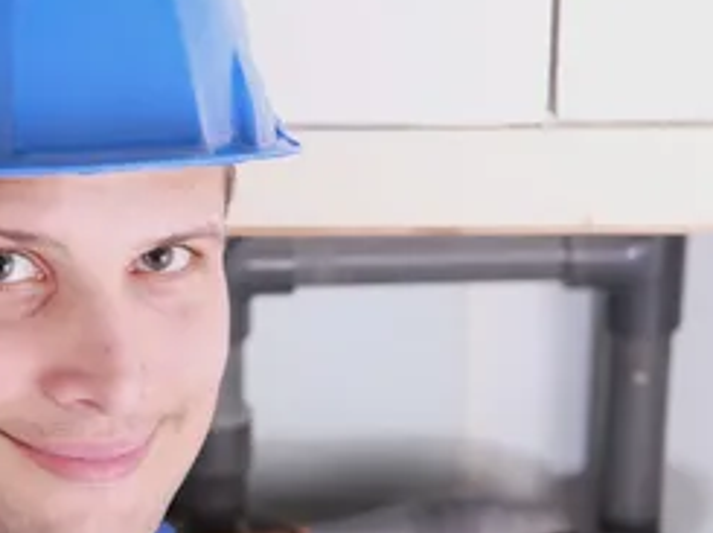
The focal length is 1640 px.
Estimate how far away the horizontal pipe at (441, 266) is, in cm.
124.4
